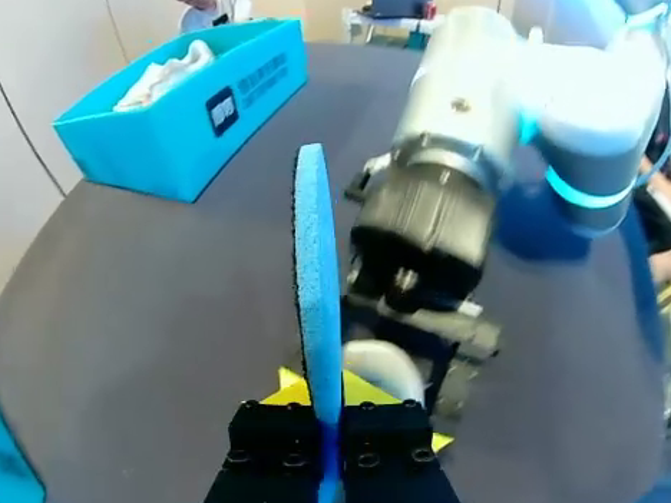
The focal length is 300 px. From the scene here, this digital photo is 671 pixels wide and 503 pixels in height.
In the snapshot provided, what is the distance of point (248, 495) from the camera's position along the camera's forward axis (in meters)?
0.053

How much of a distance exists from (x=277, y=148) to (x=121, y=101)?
0.313m

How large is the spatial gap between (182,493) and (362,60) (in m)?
0.804

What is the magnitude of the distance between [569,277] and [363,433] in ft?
1.030

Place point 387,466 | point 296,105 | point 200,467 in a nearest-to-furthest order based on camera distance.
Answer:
point 387,466
point 200,467
point 296,105

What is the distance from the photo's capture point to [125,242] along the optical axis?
1.034 feet

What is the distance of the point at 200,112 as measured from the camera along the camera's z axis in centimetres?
30.5

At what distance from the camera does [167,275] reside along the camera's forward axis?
0.935 ft

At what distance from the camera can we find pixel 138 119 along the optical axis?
0.244m

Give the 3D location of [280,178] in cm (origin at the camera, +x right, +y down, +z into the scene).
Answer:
(-6.8, -9.0, 36.2)

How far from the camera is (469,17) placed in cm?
20.1

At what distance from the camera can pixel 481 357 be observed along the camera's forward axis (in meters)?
0.158

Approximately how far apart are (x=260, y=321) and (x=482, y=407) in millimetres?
203

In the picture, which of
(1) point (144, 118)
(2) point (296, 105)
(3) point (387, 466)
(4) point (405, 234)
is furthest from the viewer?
(2) point (296, 105)

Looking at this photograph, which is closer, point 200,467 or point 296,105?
point 200,467

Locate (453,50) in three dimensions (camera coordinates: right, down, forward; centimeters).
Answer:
(9.6, -16.2, 19.2)

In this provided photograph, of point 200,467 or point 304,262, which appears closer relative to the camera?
point 304,262

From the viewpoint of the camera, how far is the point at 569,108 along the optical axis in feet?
0.489

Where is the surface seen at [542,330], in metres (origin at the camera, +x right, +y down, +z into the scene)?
(0.197, 0.074, 0.232)

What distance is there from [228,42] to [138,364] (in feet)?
1.995

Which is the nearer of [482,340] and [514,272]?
[482,340]

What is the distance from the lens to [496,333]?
0.156 metres

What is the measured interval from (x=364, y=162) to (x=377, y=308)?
0.239m
